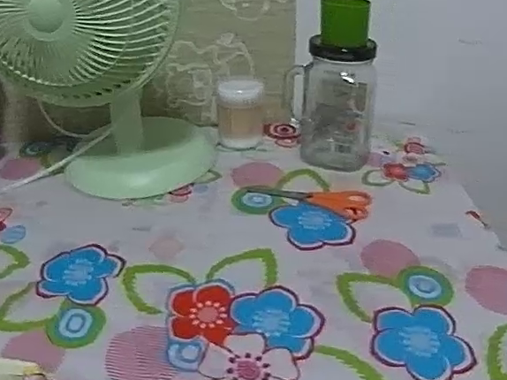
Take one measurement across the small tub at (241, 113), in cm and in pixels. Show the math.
True size ≈ 8.4 cm
Edge pixels: (240, 78), (240, 148)
Size in pixels = 148 - 78 = 70 px
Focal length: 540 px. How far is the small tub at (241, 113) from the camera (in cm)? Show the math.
Depth = focal length * true size / size in pixels = 540 * 8.4 / 70 = 64.8 cm
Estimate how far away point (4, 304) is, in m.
0.430
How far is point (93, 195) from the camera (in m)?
0.565
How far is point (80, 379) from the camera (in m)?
0.369
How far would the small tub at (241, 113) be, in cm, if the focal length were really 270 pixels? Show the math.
Depth = focal length * true size / size in pixels = 270 * 8.4 / 70 = 32.4 cm
